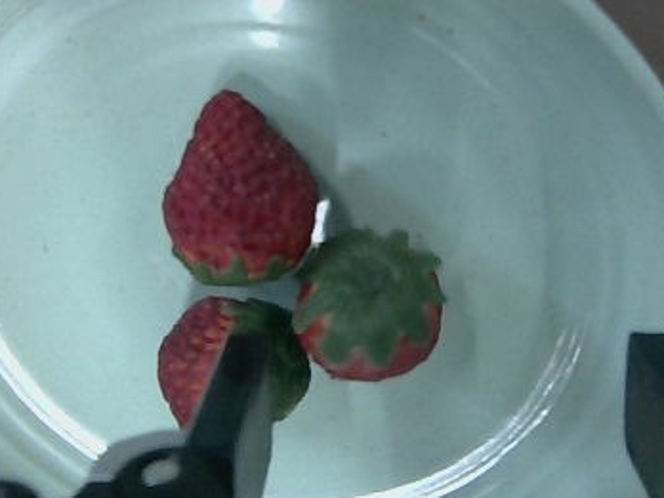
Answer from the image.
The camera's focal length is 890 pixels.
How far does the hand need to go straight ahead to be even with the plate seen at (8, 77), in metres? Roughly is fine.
about 0.04 m
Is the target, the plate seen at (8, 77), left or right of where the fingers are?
left
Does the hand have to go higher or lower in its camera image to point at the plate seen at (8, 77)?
up
